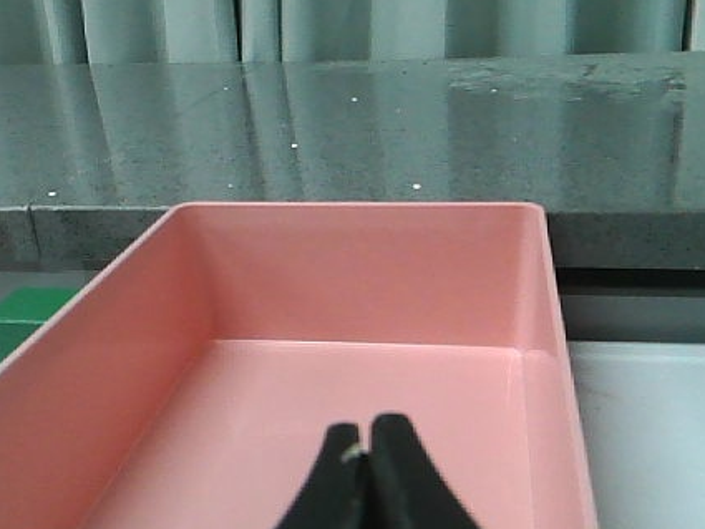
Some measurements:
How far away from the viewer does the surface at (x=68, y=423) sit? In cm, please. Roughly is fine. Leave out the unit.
39
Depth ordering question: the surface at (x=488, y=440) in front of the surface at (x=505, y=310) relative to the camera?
yes
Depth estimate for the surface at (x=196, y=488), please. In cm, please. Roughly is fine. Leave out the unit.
41
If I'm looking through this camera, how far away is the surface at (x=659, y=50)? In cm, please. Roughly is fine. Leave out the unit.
102
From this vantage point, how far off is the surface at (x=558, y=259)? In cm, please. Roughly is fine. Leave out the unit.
51
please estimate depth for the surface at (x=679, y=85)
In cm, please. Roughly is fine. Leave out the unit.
83
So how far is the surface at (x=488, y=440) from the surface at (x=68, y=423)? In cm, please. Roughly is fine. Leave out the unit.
21
